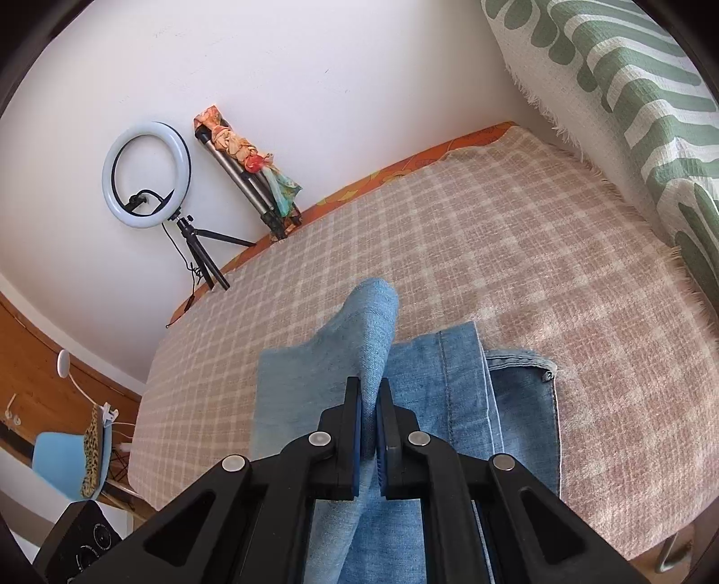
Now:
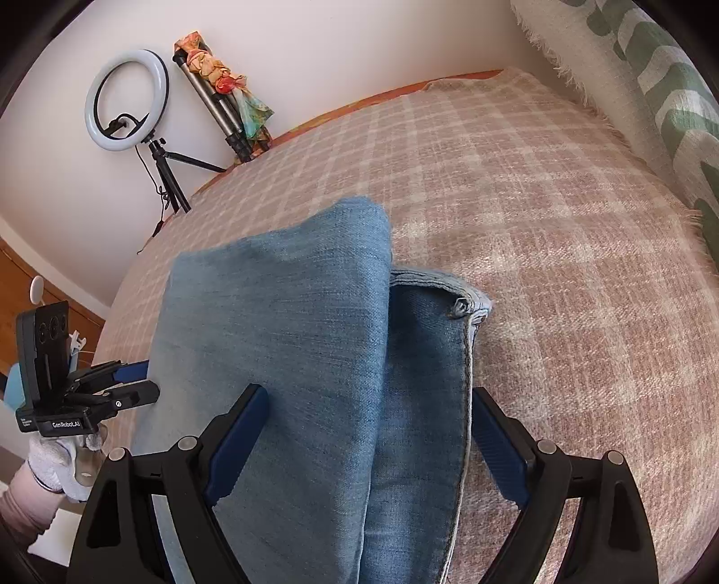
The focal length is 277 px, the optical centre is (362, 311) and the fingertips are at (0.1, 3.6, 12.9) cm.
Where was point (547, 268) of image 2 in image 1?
[578, 328]
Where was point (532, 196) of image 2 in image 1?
[560, 271]
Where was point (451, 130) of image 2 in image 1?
[485, 211]
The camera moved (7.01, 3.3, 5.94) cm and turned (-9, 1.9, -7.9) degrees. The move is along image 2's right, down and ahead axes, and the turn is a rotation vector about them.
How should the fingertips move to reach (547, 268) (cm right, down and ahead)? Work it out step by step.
Same point in image 1: (578, 328)
Lens distortion: too large to triangulate
Depth: about 12.2 cm
Right of the camera: about 9.8 cm
Down from the camera: about -2.3 cm
Offset = (right, down, depth) - fingertips = (9.8, -2.3, 12.2) - (0.1, 3.6, 12.9) = (9.7, -5.9, -0.7) cm
Between the fingers? no
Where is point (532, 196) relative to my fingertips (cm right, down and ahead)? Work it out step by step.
Same point in image 1: (560, 271)
Lens distortion: too large to triangulate
Depth: about 14.7 cm
Right of the camera: about 11.3 cm
Down from the camera: about -7.6 cm
Offset = (right, down, depth) - fingertips = (11.3, -7.6, 14.7) - (0.1, 3.6, 12.9) = (11.2, -11.2, 1.8) cm
Between the fingers? no
